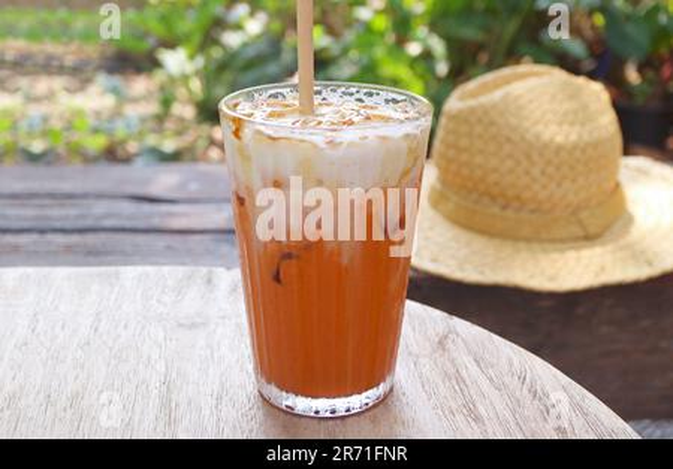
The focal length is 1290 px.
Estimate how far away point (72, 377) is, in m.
0.608
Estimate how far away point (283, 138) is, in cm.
54.3
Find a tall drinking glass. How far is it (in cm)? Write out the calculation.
Position in the image: (325, 235)
Endpoints: (325, 82), (325, 414)
Apparent size = 414 − 82 = 332 px
Actual size ≈ 14.7 cm
Depth = focal length × actual size / apparent size = 1290 × 14.7 / 332 = 57.1 cm
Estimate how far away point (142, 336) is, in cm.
65.1
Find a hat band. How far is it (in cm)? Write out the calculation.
Position in the image: (530, 221)
Endpoints: (432, 206), (615, 221)
Apparent size = √((615 − 432)² + (221 − 206)²) = 184 px
Actual size ≈ 14.7 cm
Depth = focal length × actual size / apparent size = 1290 × 14.7 / 184 = 103.1 cm
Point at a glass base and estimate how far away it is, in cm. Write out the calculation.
Position in the image: (325, 402)
Endpoints: (262, 396), (385, 398)
Apparent size = √((385 − 262)² + (398 − 396)²) = 123 px
Actual size ≈ 5.6 cm
Depth = focal length × actual size / apparent size = 1290 × 5.6 / 123 = 58.7 cm
